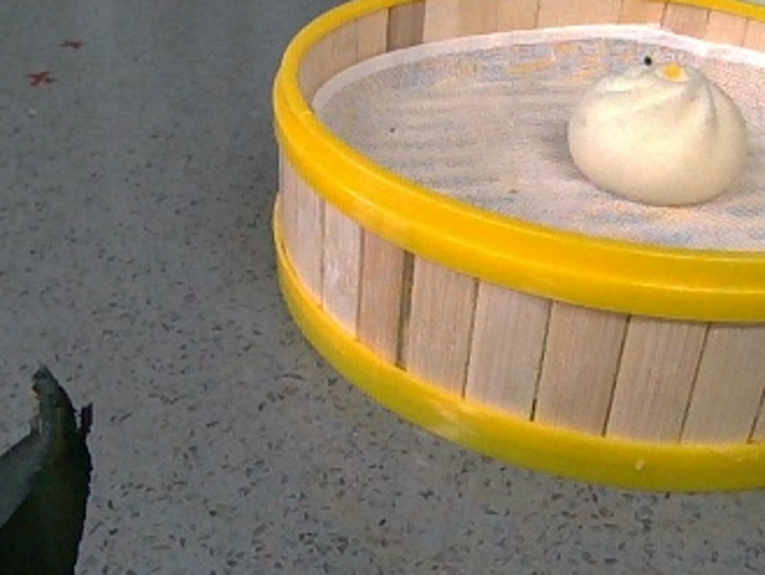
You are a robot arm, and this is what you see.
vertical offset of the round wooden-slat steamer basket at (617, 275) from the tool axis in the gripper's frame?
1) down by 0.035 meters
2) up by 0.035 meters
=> 1
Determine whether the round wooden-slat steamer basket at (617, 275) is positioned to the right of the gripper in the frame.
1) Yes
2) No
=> 1
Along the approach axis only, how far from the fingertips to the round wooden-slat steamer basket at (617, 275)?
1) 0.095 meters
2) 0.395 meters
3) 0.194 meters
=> 1
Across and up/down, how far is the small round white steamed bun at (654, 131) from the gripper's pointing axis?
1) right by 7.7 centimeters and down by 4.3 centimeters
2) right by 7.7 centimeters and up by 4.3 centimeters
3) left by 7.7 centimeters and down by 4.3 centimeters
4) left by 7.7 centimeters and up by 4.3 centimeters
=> 1
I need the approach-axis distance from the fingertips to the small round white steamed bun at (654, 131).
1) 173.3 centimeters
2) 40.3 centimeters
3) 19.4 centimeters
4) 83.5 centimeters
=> 3
